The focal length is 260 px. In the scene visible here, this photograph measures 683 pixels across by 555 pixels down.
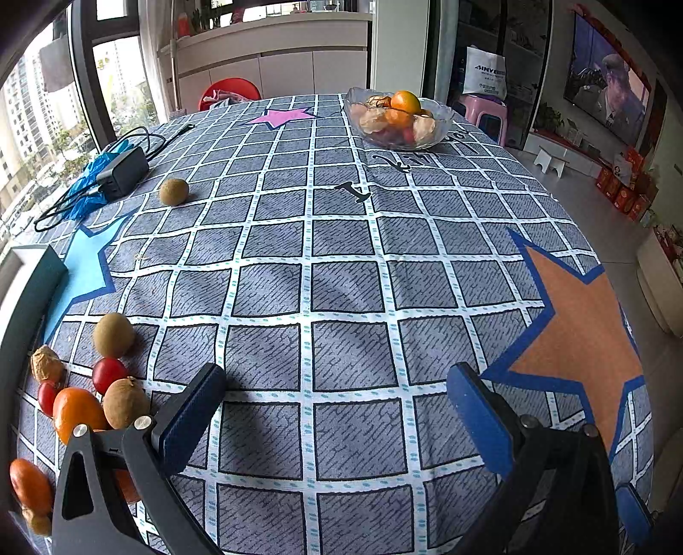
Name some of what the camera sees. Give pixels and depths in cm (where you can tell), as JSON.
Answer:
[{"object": "worktop", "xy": [341, 299], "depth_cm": 13.5}, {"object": "window", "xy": [38, 141]}]

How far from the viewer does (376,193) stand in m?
0.19

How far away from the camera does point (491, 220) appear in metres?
0.17

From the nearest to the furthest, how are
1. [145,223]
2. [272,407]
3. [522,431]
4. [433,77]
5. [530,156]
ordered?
1. [522,431]
2. [272,407]
3. [145,223]
4. [433,77]
5. [530,156]

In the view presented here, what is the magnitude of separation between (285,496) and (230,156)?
0.29 metres

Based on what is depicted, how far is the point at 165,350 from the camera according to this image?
0.384 feet

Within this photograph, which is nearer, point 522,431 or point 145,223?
point 522,431

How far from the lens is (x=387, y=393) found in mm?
106

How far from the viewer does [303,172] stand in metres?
0.21

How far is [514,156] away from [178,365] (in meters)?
2.32

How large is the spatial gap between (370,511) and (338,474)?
21 mm

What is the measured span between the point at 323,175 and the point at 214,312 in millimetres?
146

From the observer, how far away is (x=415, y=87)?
3.309 feet

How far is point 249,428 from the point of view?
97mm

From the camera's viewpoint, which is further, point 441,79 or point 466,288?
point 441,79

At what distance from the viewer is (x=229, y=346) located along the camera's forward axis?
11.9 centimetres

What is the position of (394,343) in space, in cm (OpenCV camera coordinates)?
(2.8, 2.5, 12.1)

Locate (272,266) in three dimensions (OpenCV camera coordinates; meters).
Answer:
(-0.036, -0.014, 0.149)
